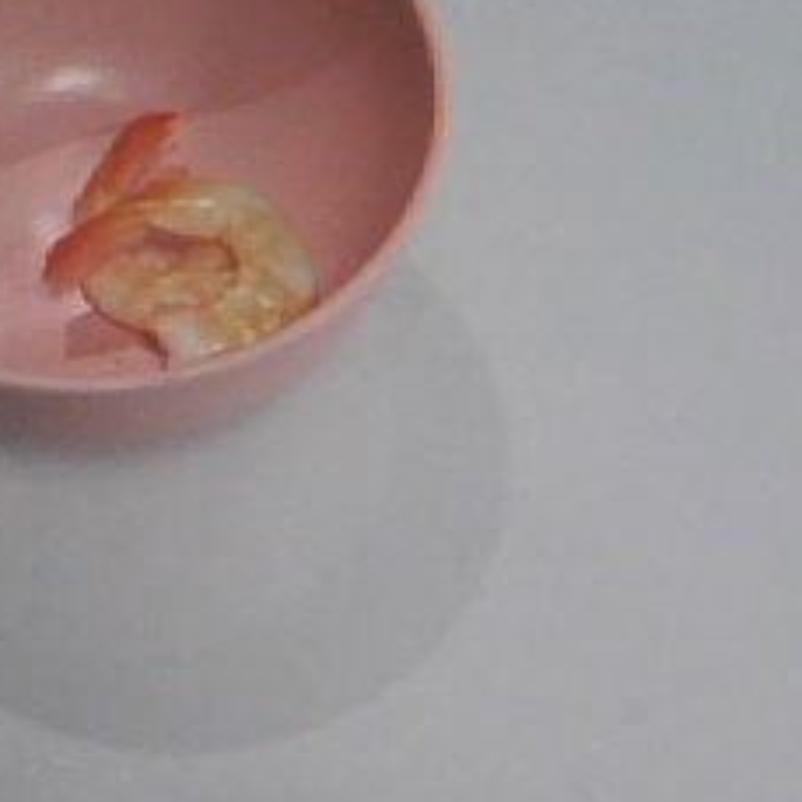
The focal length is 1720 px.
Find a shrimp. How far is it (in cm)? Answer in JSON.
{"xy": [190, 260], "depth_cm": 35.5}
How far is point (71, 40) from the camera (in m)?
0.37
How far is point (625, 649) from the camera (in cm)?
34.7
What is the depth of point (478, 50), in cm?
40.5
